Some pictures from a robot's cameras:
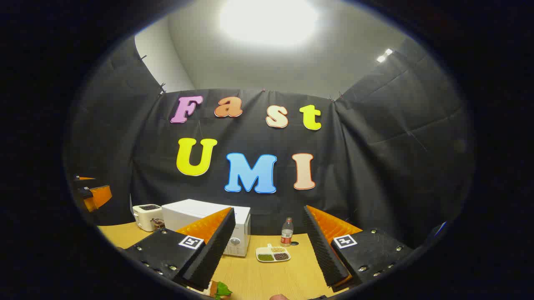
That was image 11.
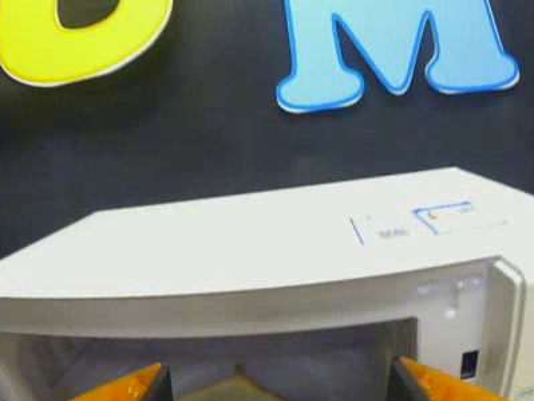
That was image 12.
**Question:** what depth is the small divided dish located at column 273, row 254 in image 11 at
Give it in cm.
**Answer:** ~47.5 cm.

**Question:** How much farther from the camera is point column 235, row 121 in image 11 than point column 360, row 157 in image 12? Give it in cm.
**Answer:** 45.8 cm.

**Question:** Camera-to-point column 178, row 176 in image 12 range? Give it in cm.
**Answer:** ~52.9 cm.

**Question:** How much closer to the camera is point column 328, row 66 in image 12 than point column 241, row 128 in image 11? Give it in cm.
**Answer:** 45.9 cm.

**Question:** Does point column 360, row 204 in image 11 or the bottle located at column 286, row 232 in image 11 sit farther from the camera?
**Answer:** Point column 360, row 204 in image 11.

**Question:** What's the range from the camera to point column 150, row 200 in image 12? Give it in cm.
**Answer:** ~53.1 cm.

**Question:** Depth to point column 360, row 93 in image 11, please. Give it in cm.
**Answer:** ~77.2 cm.

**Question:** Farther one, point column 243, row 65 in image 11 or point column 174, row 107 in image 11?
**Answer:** Point column 243, row 65 in image 11.

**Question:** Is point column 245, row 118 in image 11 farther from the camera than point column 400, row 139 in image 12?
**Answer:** Yes.

